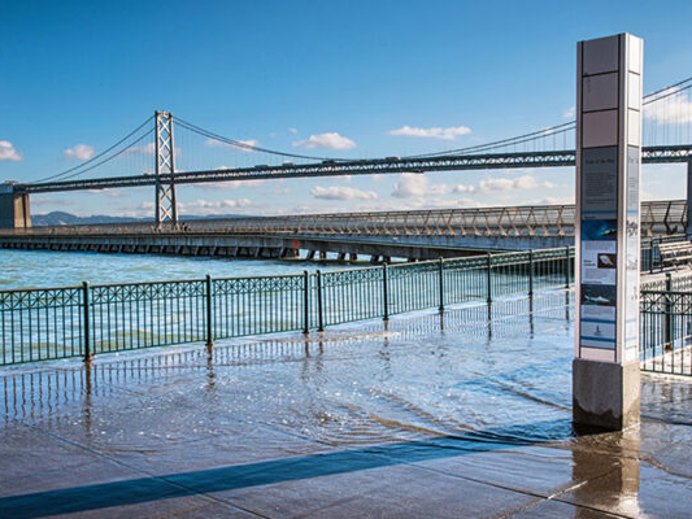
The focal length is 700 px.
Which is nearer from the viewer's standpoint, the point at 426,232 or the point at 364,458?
the point at 364,458

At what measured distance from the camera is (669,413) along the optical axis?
23.8 ft

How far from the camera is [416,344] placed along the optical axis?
38.8ft

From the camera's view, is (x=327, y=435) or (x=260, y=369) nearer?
(x=327, y=435)

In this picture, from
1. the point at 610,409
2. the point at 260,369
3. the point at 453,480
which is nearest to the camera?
the point at 453,480

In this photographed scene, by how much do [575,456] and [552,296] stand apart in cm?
1263

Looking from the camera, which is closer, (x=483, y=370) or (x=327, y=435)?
(x=327, y=435)

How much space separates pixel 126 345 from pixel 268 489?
37.0 ft

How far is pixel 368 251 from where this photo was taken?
51288 mm

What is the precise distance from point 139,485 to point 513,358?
6.30 m

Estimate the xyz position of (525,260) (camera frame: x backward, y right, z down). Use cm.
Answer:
(-1863, 483, 2)

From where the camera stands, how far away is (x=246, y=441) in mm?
6627

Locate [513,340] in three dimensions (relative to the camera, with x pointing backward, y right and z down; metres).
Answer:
(-11.83, 2.86, 1.39)

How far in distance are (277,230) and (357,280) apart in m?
52.2

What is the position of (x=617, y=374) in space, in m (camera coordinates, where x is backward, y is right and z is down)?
(-6.75, 2.66, 1.13)

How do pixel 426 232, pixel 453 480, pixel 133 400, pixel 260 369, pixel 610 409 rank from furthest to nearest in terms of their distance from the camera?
pixel 426 232
pixel 260 369
pixel 133 400
pixel 610 409
pixel 453 480

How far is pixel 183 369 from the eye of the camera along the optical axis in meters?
10.3

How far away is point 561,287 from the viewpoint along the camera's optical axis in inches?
788

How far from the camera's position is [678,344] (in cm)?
1173

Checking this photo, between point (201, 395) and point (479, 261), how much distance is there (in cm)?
1061

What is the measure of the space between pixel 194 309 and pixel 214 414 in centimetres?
1842

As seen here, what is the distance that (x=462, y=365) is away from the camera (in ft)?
32.6

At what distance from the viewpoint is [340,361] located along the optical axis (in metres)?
10.5
